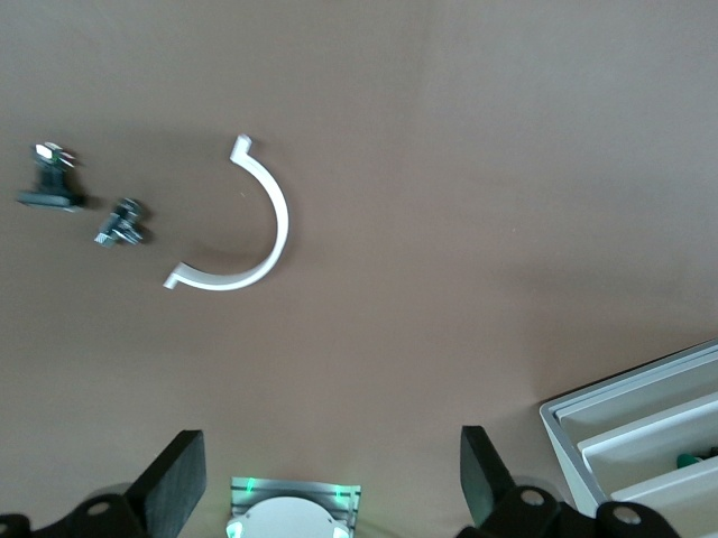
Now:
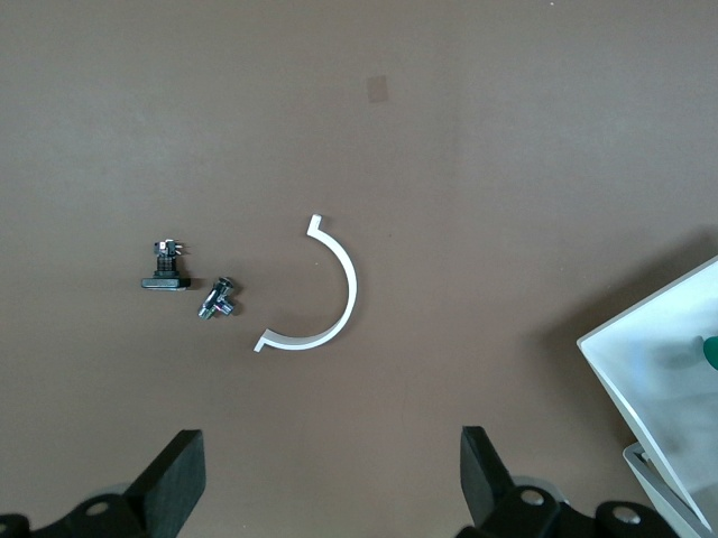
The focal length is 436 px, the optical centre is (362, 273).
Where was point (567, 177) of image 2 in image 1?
[539, 127]
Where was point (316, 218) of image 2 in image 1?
[244, 140]
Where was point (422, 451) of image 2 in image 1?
[345, 397]
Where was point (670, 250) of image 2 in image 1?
[626, 221]
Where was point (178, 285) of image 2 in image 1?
[69, 203]
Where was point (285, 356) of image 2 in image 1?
[202, 296]
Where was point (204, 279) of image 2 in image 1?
[103, 198]
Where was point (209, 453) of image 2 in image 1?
[115, 387]
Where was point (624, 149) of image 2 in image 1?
[607, 103]
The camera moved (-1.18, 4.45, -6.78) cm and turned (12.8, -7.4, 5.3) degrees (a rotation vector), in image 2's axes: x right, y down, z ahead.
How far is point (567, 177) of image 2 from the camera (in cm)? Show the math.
In image 1: (539, 127)
Lens distortion: small
Corrected for the turn = (539, 127) rotated by (-12.8, 7.4, -5.3) degrees = (587, 206)
Shift in y = 206 - 177 = 29 px
Pixels from centre = 206 - 273 = -67 px
Depth = (focal length * move down - pixels from centre * move ahead) / shift = (436 * 4.45 - (-67) * (-6.78)) / 29 = (1940.2 - 454.26) / 29 = 1485.94 / 29 = 51.2 cm
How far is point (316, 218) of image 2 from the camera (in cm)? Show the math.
In image 1: (244, 140)
Lens distortion: small
Corrected for the turn = (244, 140) rotated by (-12.8, 7.4, -5.3) degrees = (300, 251)
Shift in y = 251 - 218 = 33 px
Pixels from centre = 251 - 273 = -22 px
Depth = (focal length * move down - pixels from centre * move ahead) / shift = (436 * 4.45 - (-22) * (-6.78)) / 33 = (1940.2 - 149.16) / 33 = 1791.04 / 33 = 54.3 cm
